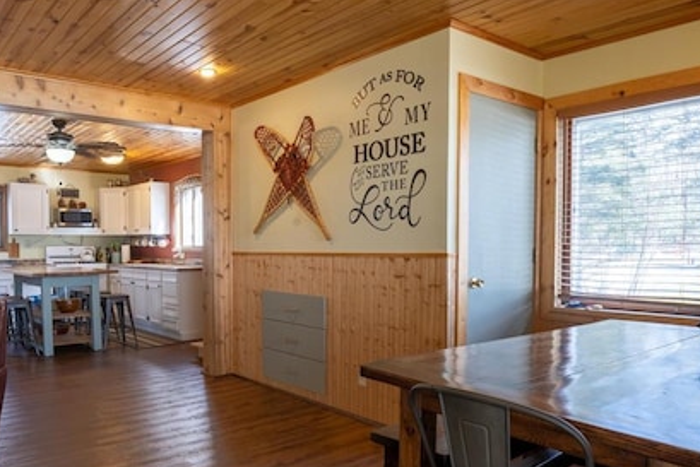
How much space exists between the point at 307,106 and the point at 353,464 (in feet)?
8.50

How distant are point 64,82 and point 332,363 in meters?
2.89

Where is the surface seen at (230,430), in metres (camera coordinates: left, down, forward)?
(0.77, 1.26, 3.54)

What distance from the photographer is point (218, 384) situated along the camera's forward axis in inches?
187

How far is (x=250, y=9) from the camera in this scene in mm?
3175

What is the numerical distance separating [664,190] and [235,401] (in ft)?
10.4

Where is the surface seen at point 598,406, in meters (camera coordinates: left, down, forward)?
(-0.62, 0.44, 1.51)

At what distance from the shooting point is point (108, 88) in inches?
175

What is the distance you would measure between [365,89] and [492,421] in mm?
2940

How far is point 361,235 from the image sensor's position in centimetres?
395

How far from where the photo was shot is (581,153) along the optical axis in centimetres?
410

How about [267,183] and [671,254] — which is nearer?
[671,254]

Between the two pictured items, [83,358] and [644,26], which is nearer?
[644,26]

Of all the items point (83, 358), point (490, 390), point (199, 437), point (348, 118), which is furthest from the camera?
point (83, 358)

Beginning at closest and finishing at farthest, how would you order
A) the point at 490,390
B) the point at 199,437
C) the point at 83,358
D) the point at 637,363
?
the point at 490,390
the point at 637,363
the point at 199,437
the point at 83,358

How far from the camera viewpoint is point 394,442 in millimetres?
2095

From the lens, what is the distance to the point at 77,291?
22.4 ft

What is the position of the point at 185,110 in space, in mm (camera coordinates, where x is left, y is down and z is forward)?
(1419, -1053, 4898)

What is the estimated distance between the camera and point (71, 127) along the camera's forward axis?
607cm

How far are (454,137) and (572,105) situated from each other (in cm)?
104

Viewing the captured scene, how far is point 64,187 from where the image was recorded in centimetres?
878

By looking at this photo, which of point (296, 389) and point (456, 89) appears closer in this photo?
point (456, 89)

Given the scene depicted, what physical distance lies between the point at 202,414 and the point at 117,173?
6.70m
